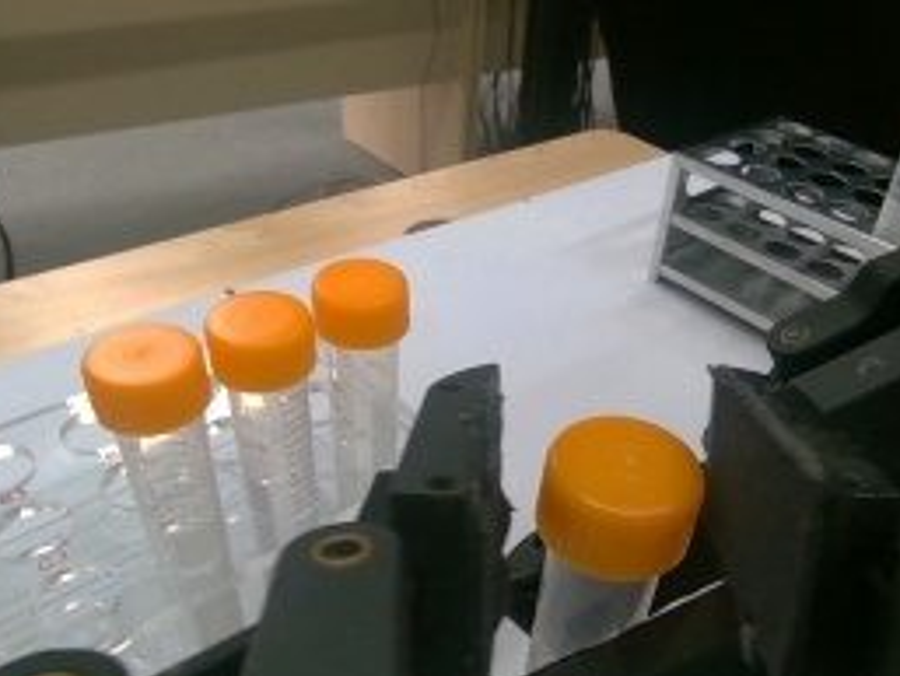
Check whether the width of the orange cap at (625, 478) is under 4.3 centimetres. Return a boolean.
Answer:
True
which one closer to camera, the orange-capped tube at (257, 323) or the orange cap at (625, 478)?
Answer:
The orange cap, I think.
